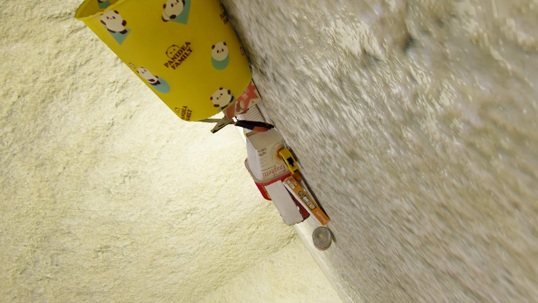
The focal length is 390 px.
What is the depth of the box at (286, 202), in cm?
115.1
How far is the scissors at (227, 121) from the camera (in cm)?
93.6
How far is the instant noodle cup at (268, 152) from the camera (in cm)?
100.3
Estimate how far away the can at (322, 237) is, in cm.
115.7
